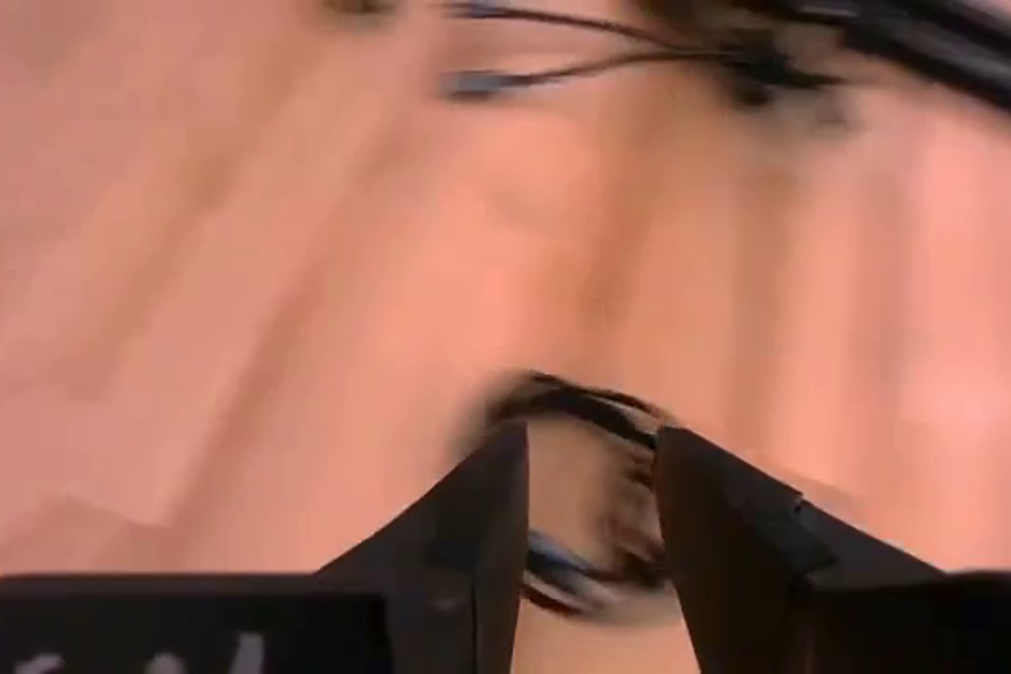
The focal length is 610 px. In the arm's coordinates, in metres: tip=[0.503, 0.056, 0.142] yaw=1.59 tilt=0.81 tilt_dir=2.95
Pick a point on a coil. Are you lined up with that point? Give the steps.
Coil: pixel (590, 405)
Going straight down, the gripper lands at: (490, 537)
Error right in the picture ≈ 0.041 m
Error up in the picture ≈ 0.056 m
Picture right, in the arm's axes = (cos(yaw), sin(yaw)) = (cos(1.59), sin(1.59)) = (-0.019, 1.000)
Picture up, in the arm's axes = (-sin(yaw), cos(yaw)) = (-1.000, -0.019)
Move = error right × picture right + error up × picture up = 0.041 × (-0.019, 1.000) + 0.056 × (-1.000, -0.019) = (-0.057, 0.040) m
Target = tip + move = (0.503, 0.056) + (-0.057, 0.040) = (0.446, 0.096) m
Distance to move = √((-0.057)² + 0.040²) = 0.070 m
Lined up (within 0.02 m)? 0.070 ≥ 0.02, so no
